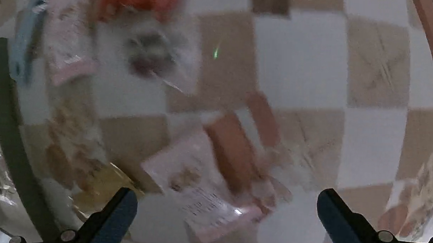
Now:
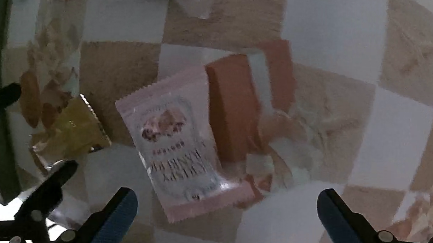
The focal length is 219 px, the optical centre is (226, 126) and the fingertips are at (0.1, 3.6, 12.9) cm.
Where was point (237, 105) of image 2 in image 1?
[235, 152]
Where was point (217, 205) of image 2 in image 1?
[236, 225]
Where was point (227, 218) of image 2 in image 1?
[246, 231]
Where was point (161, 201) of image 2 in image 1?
[194, 230]
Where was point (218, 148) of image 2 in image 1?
[228, 185]
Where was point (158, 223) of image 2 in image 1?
out of view
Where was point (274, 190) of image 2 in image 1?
[278, 205]
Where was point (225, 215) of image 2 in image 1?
[245, 230]
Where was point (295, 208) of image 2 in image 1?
[299, 214]
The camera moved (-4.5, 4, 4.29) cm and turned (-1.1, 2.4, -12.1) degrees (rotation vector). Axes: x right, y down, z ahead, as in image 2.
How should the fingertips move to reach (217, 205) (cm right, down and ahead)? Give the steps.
In image 1: (236, 225)
Lens distortion: too large to triangulate
Estimated depth ≈ 13.5 cm
Right of the camera ≈ -0.6 cm
Down from the camera ≈ 5.1 cm
Offset = (right, down, depth) − fingertips = (-0.6, 5.1, 13.5) − (0.1, 3.6, 12.9) = (-0.7, 1.5, 0.6) cm
Would the fingertips close on that exact spot? maybe
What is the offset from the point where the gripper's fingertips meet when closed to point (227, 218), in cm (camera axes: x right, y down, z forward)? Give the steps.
In image 1: (246, 231)
Lens distortion: too large to triangulate
Estimated depth ≈ 13.7 cm
Right of the camera ≈ 0.1 cm
Down from the camera ≈ 6.1 cm
Offset = (right, down, depth) − fingertips = (0.1, 6.1, 13.7) − (0.1, 3.6, 12.9) = (0.0, 2.5, 0.8) cm
Would the fingertips close on that exact spot? no
